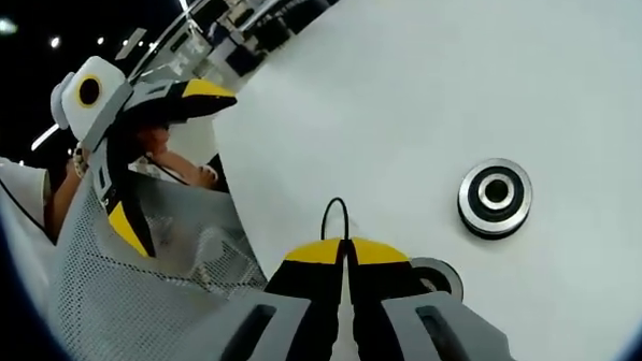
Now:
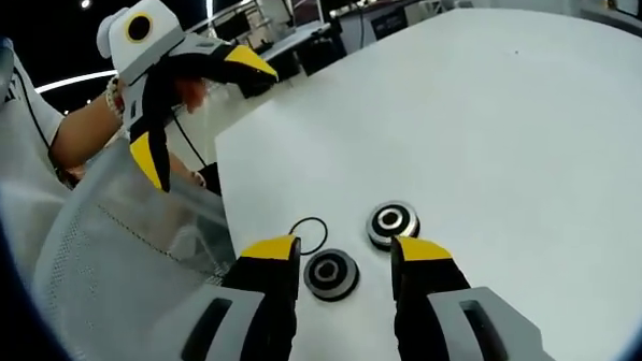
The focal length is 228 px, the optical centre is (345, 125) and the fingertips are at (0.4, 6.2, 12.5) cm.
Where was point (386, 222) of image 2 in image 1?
[491, 197]
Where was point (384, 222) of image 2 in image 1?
[488, 198]
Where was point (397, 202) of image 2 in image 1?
[496, 163]
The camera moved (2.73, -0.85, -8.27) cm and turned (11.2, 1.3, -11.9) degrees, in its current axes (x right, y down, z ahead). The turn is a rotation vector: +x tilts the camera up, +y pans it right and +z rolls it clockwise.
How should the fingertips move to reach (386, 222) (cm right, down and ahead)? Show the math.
Same point in image 1: (491, 197)
Lens distortion: too large to triangulate
Depth: about 16.4 cm
Right of the camera: about 3.2 cm
Down from the camera: about 7.6 cm
Offset = (right, down, depth) - fingertips = (3.2, 7.6, 16.4) - (0.4, 6.2, 12.5) = (2.8, 1.4, 3.9) cm
Is that point where the fingertips would close? no
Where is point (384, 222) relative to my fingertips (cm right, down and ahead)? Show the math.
Same point in image 1: (488, 198)
Lens distortion: too large to triangulate
Depth: about 16.5 cm
Right of the camera: about 3.0 cm
Down from the camera: about 7.6 cm
Offset = (right, down, depth) - fingertips = (3.0, 7.6, 16.5) - (0.4, 6.2, 12.5) = (2.6, 1.4, 4.0) cm
Is that point where the fingertips would close? no
